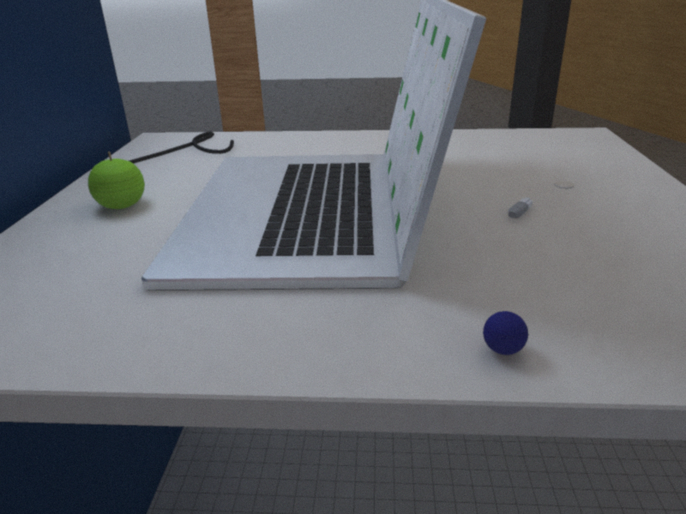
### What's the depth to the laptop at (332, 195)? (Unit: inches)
24.9 inches

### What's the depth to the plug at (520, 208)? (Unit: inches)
23.2 inches

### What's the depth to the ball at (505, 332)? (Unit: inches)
14.6 inches

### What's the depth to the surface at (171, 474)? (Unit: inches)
44.2 inches

